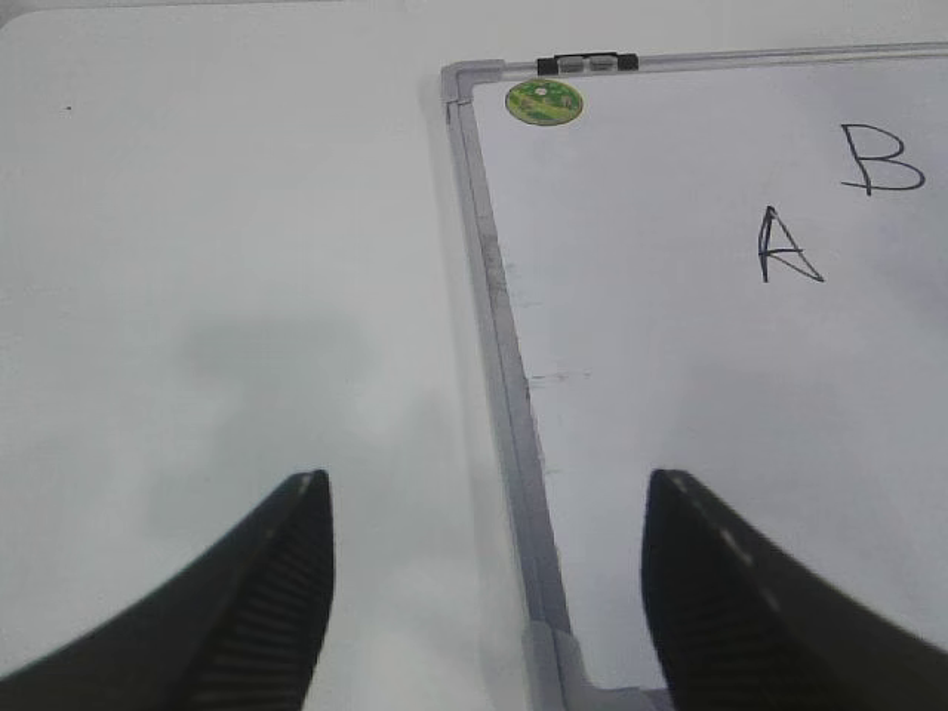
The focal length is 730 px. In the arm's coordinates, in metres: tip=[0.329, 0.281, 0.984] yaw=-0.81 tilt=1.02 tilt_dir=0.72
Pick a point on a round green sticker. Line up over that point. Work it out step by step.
Round green sticker: pixel (541, 102)
Going straight down, the gripper lands: below the image
Error right in the image ≈ 0.053 m
Error up in the image ≈ 0.387 m
Image right, in the arm's axes = (cos(yaw), sin(yaw)) = (cos(-0.81), sin(-0.81)) = (0.689, -0.724)
Image up, in the arm's axes = (-sin(yaw), cos(yaw)) = (0.724, 0.689)
Move = error right · image right + error up · image up = 0.053 · (0.689, -0.724) + 0.387 · (0.724, 0.689) = (0.317, 0.228) m
Target = tip + move = (0.329, 0.281) + (0.317, 0.228) = (0.646, 0.509) m
Length of the move = √(0.317² + 0.228²) = 0.390 m
Lined up before the move (within 0.02 m)? 0.390 ≥ 0.02, so no
